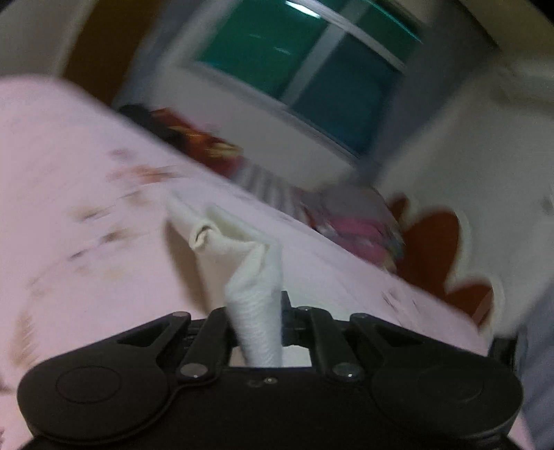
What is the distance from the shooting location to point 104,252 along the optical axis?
0.215 metres

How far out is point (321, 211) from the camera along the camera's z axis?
157.8 cm

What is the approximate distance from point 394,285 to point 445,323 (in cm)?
24.9

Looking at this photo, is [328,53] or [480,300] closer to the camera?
[480,300]

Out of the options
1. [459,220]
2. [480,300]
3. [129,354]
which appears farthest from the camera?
[459,220]

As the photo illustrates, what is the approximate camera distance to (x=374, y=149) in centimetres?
178.7

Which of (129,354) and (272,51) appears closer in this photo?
(129,354)

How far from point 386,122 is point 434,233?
0.907 metres

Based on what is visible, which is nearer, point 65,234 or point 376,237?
point 65,234

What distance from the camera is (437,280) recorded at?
121.1 cm

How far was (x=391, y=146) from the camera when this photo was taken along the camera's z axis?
177.7 cm

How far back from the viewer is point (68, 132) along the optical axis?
0.311 meters

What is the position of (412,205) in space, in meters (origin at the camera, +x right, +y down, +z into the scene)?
(1.035, -0.227, 1.678)

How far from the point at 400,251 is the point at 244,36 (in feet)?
6.171

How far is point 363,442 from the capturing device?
3.6 centimetres

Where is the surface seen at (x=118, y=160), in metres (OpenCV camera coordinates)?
(-0.246, -0.122, 0.347)

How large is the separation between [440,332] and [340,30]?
204.3 cm

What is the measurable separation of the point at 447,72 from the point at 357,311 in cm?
221.4

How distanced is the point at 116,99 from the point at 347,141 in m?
1.823

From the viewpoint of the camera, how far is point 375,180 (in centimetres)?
193.2

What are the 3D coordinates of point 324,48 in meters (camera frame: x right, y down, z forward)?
(0.400, -1.422, 1.526)

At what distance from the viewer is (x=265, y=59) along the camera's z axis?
5.162ft

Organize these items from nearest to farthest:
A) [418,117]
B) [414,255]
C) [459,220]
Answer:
[459,220]
[414,255]
[418,117]
